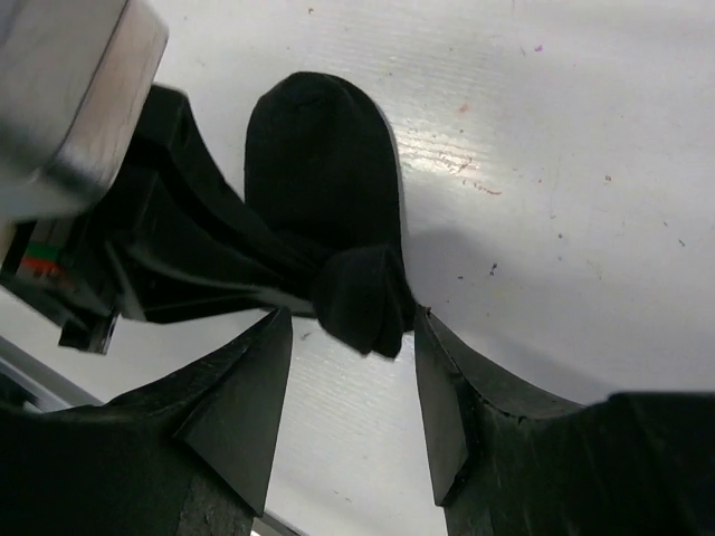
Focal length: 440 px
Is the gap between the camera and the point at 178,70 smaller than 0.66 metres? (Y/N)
Y
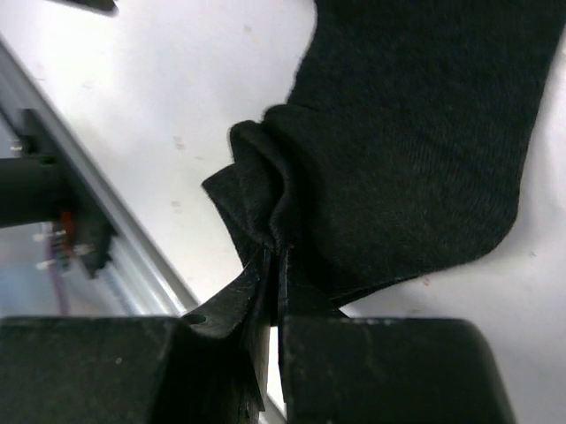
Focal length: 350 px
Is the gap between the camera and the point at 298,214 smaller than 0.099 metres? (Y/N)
N
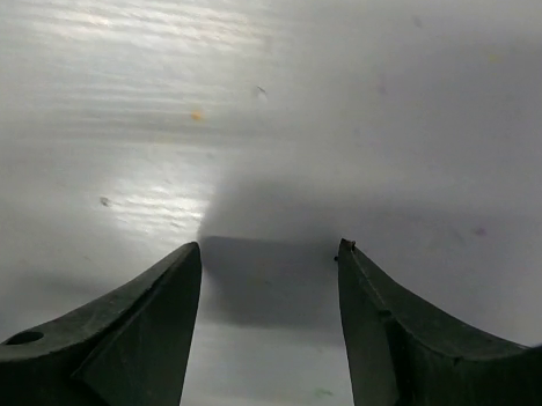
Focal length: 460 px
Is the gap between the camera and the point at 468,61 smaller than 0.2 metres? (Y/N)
Y
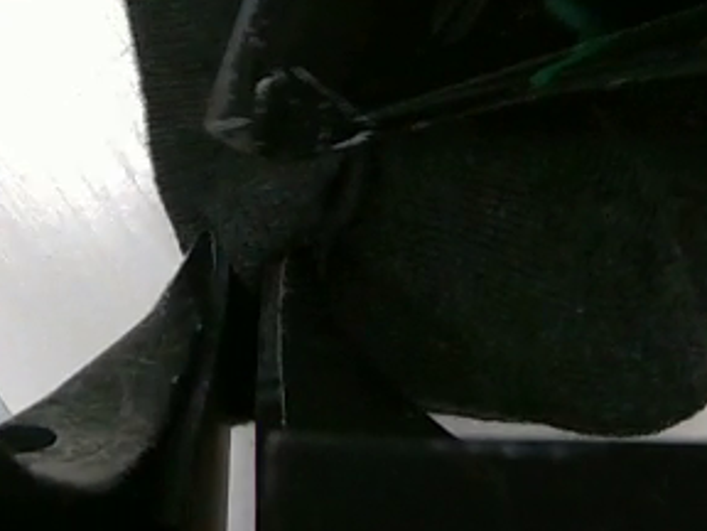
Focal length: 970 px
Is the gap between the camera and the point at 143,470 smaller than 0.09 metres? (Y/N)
Y
